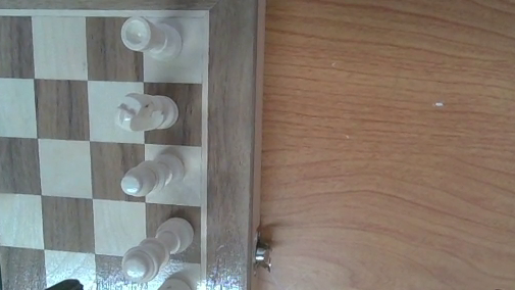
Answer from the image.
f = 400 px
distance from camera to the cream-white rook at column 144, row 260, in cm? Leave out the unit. 16.0
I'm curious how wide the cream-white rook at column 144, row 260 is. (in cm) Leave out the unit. 1.3
